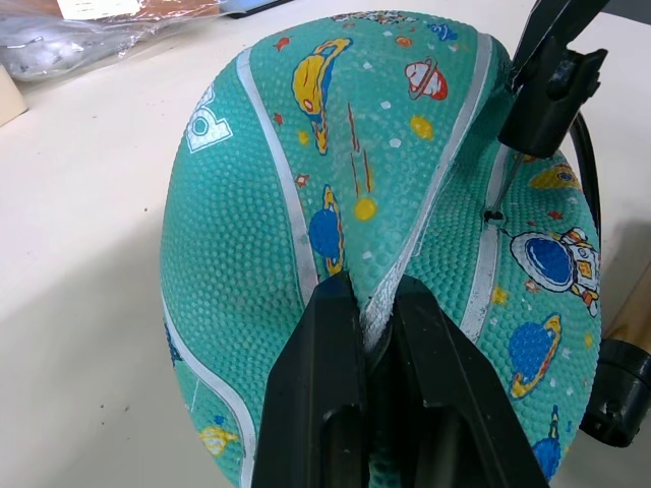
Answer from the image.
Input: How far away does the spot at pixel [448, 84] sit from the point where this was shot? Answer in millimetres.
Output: 99 millimetres
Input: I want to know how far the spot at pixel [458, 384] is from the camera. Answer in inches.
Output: 2.4 inches
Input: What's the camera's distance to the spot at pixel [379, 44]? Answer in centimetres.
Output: 10.8 centimetres
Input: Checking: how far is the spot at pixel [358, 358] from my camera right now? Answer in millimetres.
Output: 64 millimetres
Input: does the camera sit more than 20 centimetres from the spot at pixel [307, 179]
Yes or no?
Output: no
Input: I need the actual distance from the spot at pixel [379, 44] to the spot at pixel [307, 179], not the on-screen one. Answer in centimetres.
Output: 4.1 centimetres
